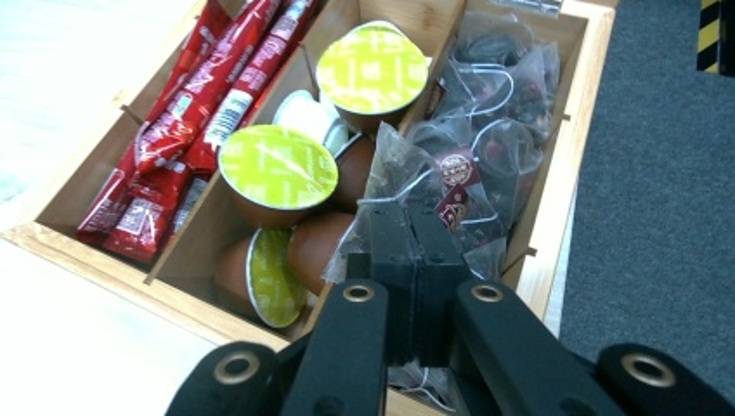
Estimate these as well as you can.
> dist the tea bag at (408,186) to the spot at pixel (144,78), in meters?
Approximately 0.158m
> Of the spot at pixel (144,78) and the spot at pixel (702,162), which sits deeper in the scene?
The spot at pixel (702,162)
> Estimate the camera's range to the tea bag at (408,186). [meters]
Approximately 0.149m
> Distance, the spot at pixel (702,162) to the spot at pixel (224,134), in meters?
Approximately 1.095m
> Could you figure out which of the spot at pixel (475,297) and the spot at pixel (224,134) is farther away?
The spot at pixel (224,134)
